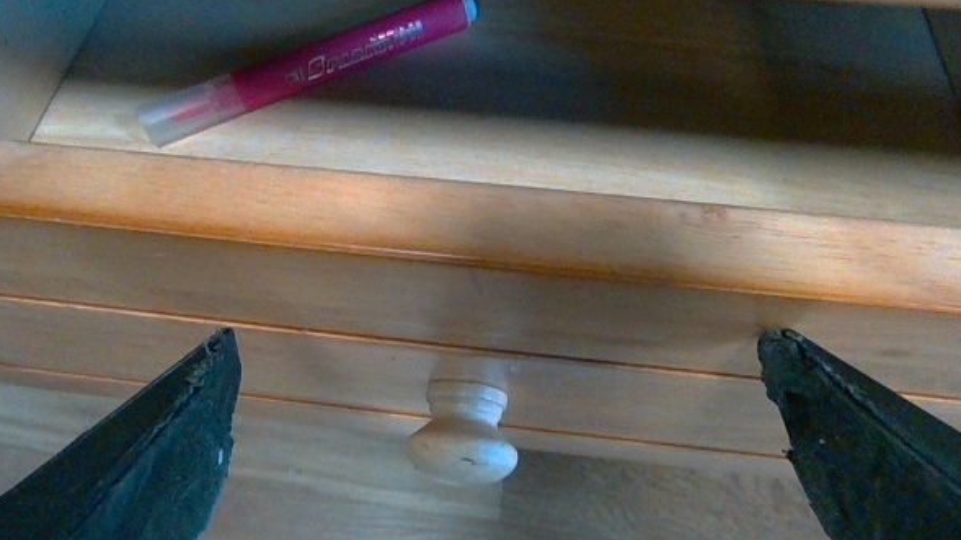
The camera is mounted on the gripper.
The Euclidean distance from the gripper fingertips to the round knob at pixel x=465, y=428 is 0.036 m.
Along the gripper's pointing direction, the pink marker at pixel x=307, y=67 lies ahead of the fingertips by 0.148 m.
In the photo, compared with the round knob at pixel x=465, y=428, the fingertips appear higher.
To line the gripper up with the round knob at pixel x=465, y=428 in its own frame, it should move 0.003 m left and 0.033 m down.
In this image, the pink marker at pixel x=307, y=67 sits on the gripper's left.
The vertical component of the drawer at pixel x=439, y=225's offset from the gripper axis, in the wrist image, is 0.022 m up.
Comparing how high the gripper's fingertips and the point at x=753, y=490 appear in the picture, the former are higher.
